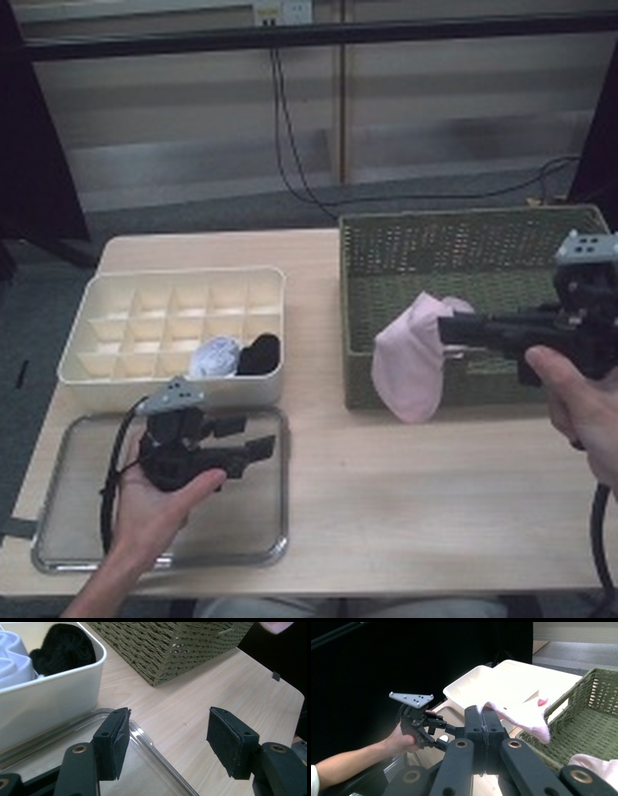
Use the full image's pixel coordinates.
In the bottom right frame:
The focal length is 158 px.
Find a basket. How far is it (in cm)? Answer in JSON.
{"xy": [597, 712], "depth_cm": 39.0}
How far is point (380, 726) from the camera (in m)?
1.394
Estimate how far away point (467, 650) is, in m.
1.542
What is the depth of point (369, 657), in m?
1.133
